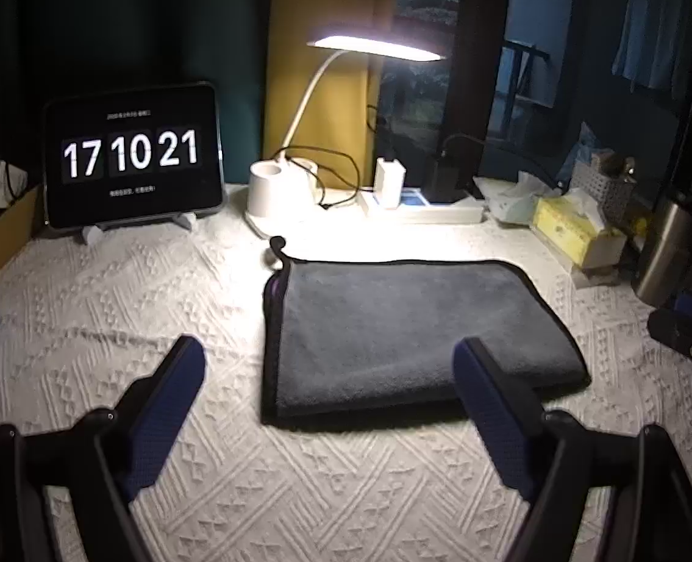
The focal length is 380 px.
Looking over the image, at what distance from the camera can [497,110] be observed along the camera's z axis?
2.17m

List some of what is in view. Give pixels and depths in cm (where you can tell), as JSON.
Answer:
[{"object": "dark grey towel", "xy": [413, 327], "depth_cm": 34.9}, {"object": "tablet clock", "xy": [133, 155], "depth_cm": 40.7}, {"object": "lit desk lamp", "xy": [377, 49]}, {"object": "white textured tablecloth", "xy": [133, 290], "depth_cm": 34.1}, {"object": "power strip", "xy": [425, 211], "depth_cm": 52.7}]

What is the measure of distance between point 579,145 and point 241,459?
689mm

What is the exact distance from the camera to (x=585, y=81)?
1685 millimetres

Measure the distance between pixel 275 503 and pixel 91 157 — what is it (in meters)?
0.45

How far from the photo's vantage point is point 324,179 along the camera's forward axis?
1.812 ft

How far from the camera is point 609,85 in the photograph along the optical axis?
1.52 metres

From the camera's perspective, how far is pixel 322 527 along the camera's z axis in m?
0.20

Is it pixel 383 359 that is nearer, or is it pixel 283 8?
pixel 383 359

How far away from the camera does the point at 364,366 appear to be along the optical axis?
29.8 centimetres

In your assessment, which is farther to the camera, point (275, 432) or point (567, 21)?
point (567, 21)

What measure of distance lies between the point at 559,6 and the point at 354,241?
7.935 ft

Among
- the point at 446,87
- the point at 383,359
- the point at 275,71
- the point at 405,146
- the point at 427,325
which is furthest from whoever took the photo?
the point at 446,87

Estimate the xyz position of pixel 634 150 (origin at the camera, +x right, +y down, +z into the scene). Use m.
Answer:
(1.618, -0.662, 1.517)

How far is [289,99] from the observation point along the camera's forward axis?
45.3cm

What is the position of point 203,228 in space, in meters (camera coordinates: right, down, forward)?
(-0.184, -0.066, 0.454)

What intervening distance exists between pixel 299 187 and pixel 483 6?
0.47m

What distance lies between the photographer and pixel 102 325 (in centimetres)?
29.5
